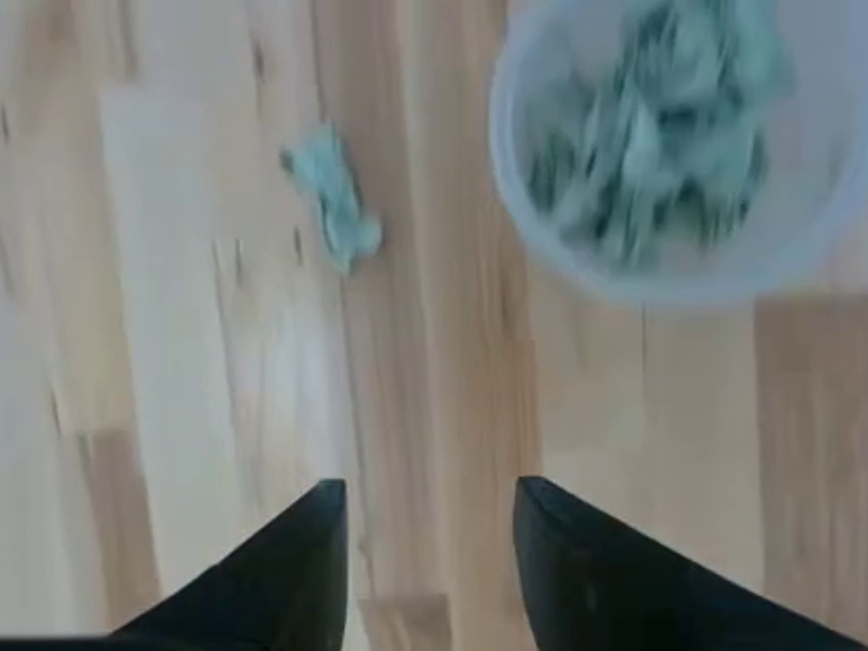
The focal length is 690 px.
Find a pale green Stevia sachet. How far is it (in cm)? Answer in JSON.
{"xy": [647, 137], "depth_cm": 20.6}
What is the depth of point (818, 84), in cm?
20.0
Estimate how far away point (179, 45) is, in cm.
28.9
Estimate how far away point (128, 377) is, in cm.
30.7
